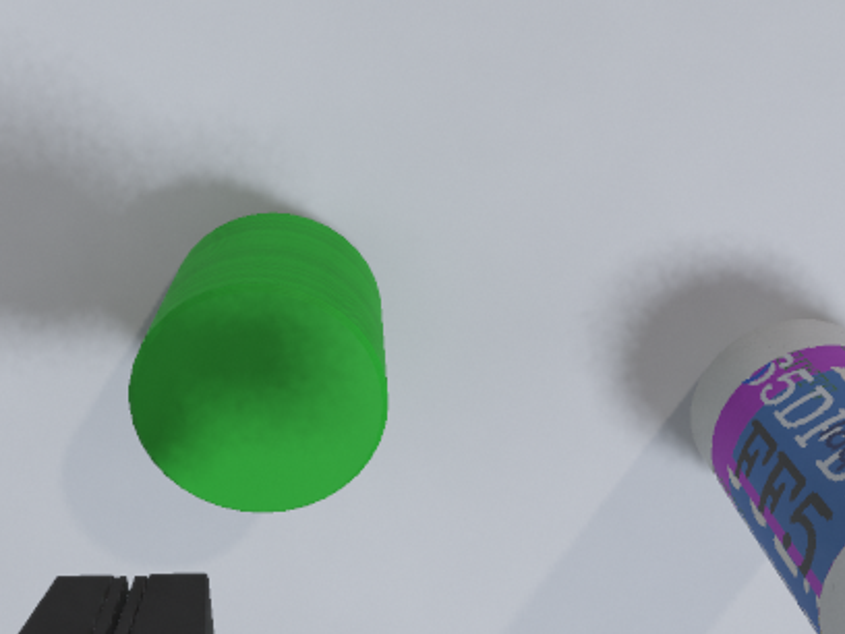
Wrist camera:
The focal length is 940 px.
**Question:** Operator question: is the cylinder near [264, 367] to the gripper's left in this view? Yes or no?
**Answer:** No.

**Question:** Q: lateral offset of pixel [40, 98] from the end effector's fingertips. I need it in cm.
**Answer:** Should be 3.7 centimeters left.

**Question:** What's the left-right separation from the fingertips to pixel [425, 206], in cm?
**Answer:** Estimate: 4.8 centimeters right.

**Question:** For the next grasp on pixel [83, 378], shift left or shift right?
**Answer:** Looks like left.

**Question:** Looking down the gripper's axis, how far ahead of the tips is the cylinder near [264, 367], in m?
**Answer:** Close to 0.046 meters.

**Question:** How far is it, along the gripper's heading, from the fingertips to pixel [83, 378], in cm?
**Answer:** About 9.2 centimeters.

